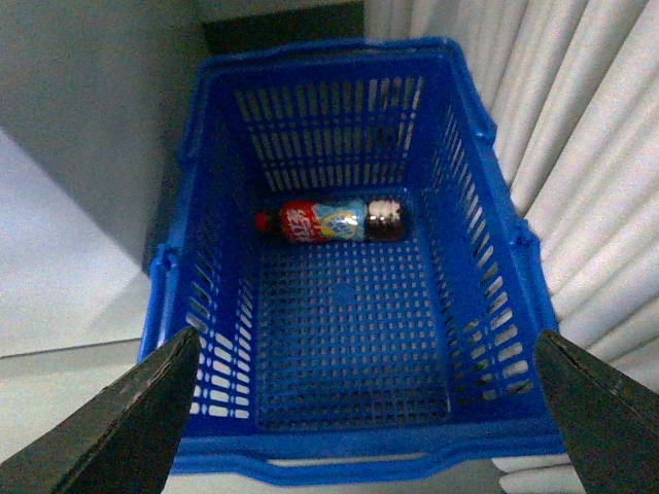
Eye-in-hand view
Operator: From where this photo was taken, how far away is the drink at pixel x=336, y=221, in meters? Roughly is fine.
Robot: 0.61 meters
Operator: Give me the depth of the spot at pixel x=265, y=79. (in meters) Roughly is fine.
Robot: 0.50 meters
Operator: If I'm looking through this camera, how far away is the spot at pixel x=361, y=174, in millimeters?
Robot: 665 millimeters
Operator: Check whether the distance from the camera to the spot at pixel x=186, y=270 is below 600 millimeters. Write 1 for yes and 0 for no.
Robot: 1
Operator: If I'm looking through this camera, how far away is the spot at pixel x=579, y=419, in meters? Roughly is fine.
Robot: 0.08 meters
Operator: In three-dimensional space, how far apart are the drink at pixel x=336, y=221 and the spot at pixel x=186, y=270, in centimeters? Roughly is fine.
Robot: 28 centimeters
